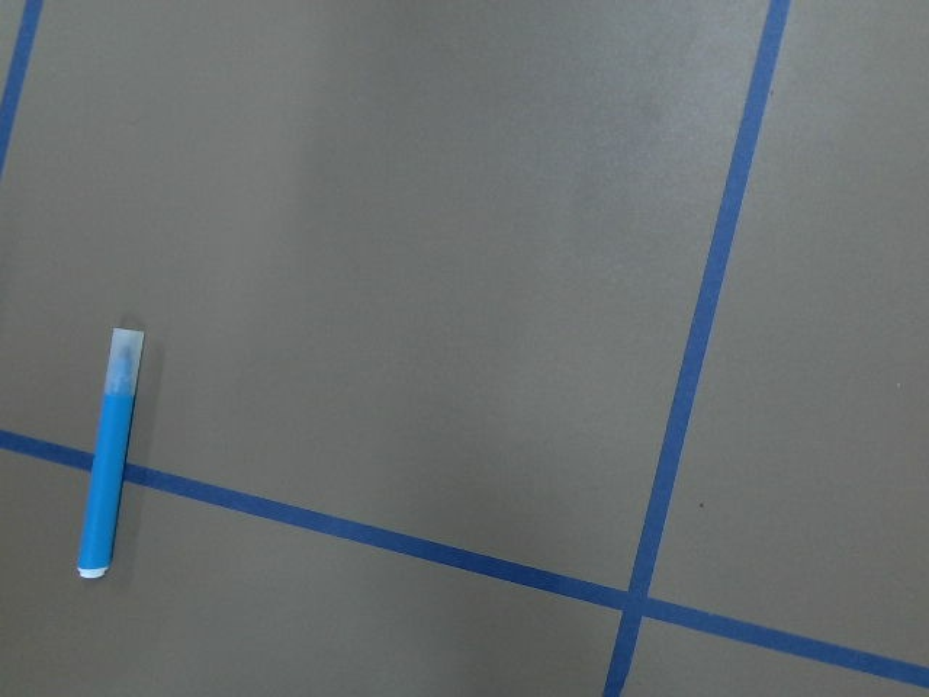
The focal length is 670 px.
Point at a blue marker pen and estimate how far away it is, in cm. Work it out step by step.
Position in the image: (95, 555)
Endpoints: (92, 577), (129, 330)
Span in the image = √((129 - 92)² + (577 - 330)²) = 250 px
Physical span ≈ 13.1 cm
Distance from the camera = focal length × physical span / span in the image = 670 × 13.1 / 250 = 35.1 cm
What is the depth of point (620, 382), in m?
0.347
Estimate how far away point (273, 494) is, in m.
0.358
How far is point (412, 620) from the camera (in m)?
0.350
